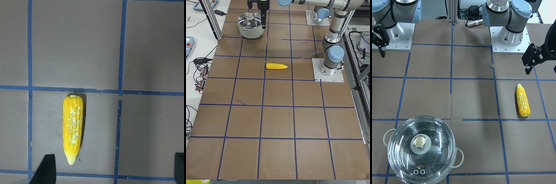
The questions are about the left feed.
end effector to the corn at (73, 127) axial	12.4 in
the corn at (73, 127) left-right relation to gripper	left
